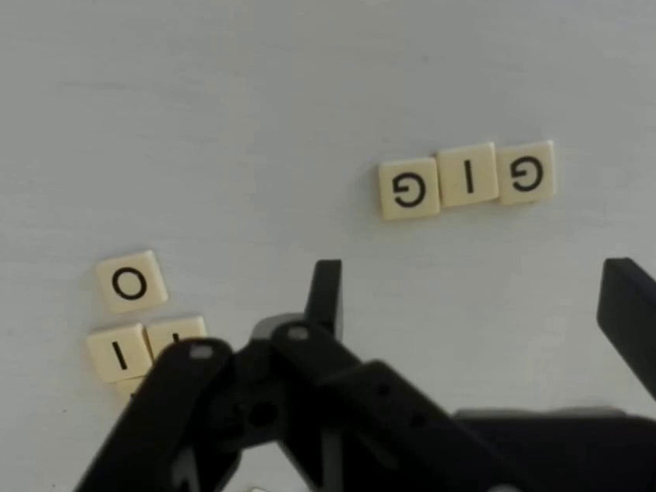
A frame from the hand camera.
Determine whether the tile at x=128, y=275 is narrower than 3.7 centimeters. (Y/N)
Y

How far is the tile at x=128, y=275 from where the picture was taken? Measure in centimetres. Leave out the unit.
18

